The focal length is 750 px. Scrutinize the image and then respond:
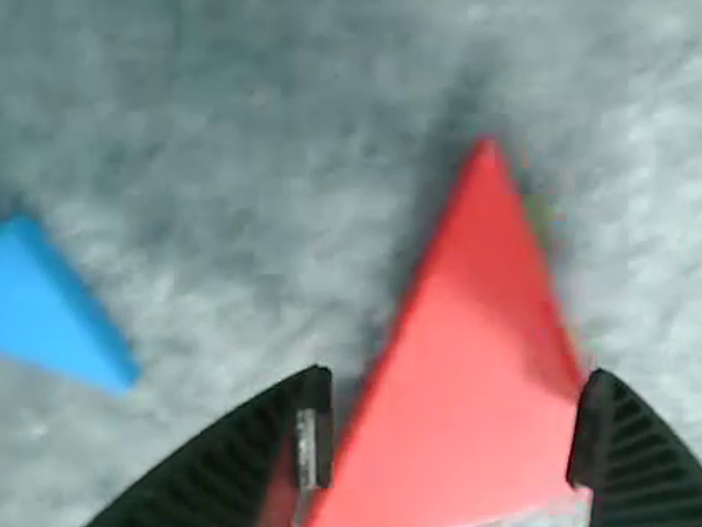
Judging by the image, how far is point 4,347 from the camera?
132 millimetres

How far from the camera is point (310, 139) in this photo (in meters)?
0.120

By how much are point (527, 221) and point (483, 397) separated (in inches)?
1.26

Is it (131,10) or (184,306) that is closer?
(131,10)

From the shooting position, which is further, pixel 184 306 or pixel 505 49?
pixel 184 306

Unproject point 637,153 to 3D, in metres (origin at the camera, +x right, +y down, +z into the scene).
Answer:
(0.045, -0.017, 0.117)

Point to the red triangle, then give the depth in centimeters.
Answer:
(468, 348), 12.7 centimeters

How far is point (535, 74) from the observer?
0.113 m

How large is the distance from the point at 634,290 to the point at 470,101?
44 millimetres

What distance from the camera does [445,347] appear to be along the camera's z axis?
0.127 meters

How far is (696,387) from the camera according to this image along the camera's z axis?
13.6 centimetres

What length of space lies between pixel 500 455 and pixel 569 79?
2.68 inches

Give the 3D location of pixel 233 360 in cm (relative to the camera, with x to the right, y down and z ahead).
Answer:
(-2.2, 1.8, 14.0)

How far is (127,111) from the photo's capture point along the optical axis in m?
0.120

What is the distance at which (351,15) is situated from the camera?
4.36 inches

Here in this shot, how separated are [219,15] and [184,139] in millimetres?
20

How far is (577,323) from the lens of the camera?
5.18 inches

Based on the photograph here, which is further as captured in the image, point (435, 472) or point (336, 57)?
point (435, 472)
